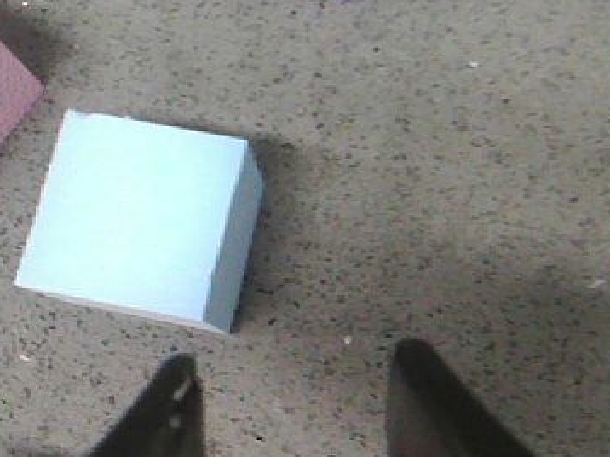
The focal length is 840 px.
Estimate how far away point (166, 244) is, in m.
0.262
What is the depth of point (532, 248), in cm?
31.5
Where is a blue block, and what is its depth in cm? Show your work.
Location: (142, 232)
Edges: (124, 310), (162, 125)
Span in the image = √((162 − 124)² + (310 − 125)²) = 189 px
Actual span ≈ 6.0 cm
Depth = focal length × actual span / span in the image = 840 × 6.0 / 189 = 26.7 cm
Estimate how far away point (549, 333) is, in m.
0.307
